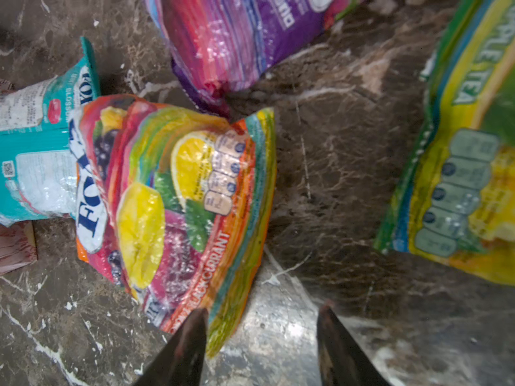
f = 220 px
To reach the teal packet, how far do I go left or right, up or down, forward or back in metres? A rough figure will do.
0.19 m to the left, 0.03 m up, 0.10 m forward.
